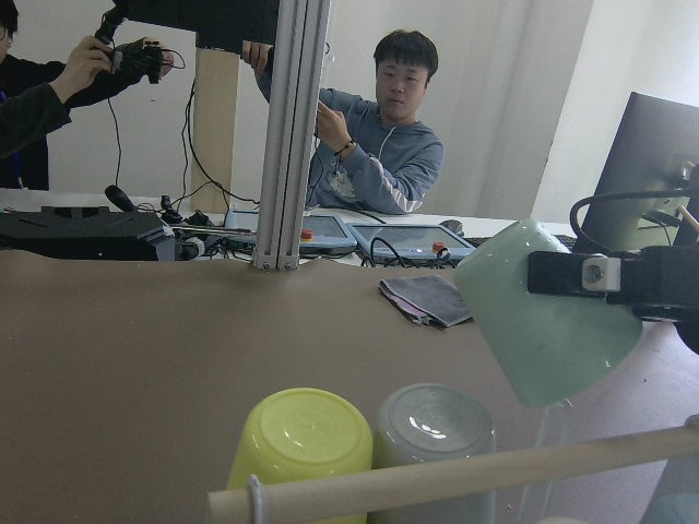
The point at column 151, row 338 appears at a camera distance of 55.4 cm.
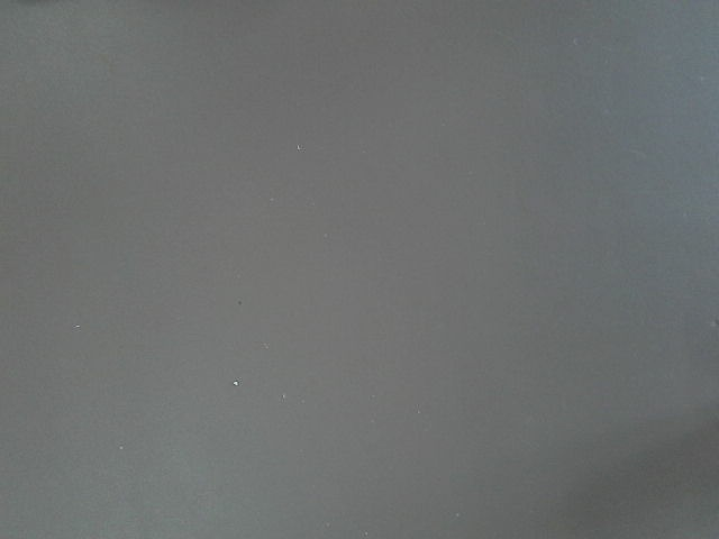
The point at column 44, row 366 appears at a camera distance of 39.7 cm.
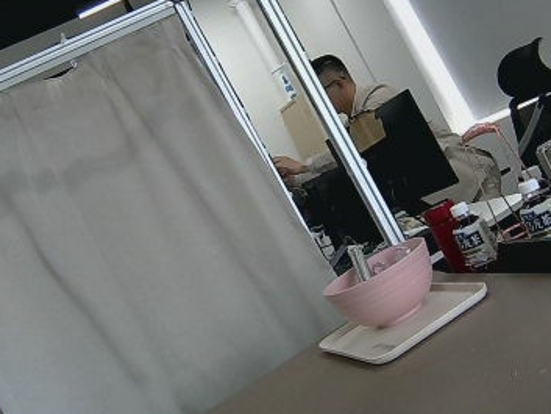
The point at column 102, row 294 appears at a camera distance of 187.6 cm.
